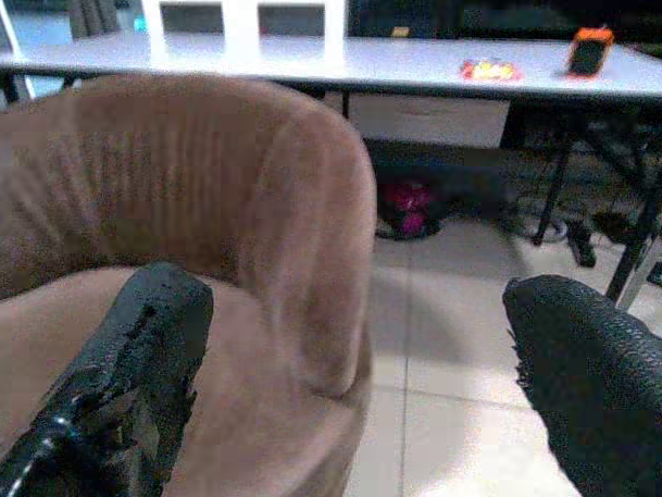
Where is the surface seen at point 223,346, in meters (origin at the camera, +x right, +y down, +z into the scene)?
(-0.177, 0.160, 0.716)

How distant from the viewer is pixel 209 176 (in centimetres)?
80.7

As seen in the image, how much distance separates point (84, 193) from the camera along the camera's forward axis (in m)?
0.851

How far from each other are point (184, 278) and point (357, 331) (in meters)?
0.508

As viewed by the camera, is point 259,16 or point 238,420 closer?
point 238,420

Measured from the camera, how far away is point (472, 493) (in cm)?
89.5

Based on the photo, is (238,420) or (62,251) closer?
(238,420)

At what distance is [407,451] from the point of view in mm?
971

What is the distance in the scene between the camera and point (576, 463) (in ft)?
0.271

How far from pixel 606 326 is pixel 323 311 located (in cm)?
50.4

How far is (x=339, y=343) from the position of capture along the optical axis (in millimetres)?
578

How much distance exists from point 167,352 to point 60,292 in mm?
919

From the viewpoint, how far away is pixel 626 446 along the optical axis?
69 millimetres

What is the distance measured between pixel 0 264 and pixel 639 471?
0.994 metres

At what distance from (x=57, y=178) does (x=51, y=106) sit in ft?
0.471

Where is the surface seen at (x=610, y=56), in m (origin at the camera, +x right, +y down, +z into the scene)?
(0.735, -0.506, 1.165)

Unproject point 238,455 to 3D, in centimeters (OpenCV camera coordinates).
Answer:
(-12.2, 27.1, 57.4)

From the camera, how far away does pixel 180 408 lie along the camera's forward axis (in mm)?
77

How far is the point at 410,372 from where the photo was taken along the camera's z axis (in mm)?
1159

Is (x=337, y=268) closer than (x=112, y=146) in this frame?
Yes

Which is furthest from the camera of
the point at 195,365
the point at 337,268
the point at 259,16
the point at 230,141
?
the point at 259,16

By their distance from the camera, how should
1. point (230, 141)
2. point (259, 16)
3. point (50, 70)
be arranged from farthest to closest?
1. point (259, 16)
2. point (50, 70)
3. point (230, 141)
